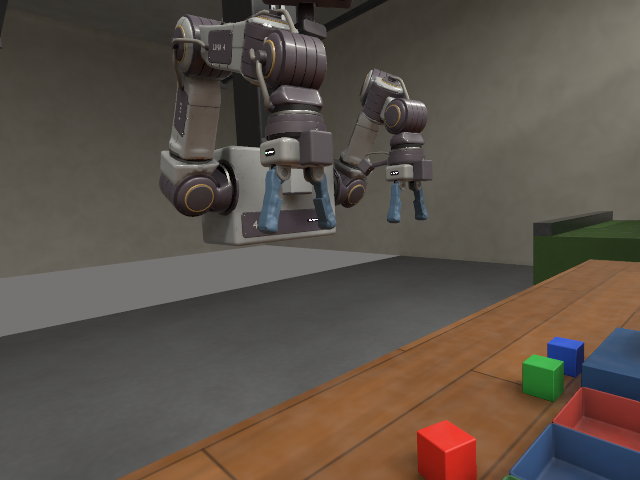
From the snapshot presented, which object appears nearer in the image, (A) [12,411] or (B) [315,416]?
(B) [315,416]

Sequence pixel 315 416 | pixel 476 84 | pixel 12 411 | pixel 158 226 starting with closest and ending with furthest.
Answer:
1. pixel 315 416
2. pixel 12 411
3. pixel 476 84
4. pixel 158 226

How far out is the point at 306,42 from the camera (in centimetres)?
42.0

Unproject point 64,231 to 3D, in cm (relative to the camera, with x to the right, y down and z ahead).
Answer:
(-552.5, -18.4, 848.0)

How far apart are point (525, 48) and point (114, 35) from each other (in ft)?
28.241

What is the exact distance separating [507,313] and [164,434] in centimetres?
185.1

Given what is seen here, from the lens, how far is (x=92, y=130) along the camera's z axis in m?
8.772

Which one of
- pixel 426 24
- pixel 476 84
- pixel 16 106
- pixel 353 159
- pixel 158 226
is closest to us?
pixel 353 159

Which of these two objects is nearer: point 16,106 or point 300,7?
point 300,7

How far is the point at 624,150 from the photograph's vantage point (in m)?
5.384

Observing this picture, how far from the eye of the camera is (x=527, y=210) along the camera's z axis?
6378 millimetres

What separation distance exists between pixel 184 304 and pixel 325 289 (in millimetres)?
1829

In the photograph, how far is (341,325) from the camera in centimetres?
374.2

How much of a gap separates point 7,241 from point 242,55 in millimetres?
9572

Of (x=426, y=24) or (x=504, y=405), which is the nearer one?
(x=504, y=405)

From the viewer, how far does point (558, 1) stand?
578.6 cm

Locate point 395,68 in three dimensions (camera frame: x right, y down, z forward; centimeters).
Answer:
(153.6, -348.8, 797.7)

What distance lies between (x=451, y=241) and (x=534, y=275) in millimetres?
3851

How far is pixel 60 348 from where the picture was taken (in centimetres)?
346.6

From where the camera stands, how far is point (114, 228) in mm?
9146

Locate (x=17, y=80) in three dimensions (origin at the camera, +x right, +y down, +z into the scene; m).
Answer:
(-6.057, -3.194, 7.853)

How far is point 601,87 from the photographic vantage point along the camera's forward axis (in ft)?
18.063

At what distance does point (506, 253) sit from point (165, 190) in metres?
6.890
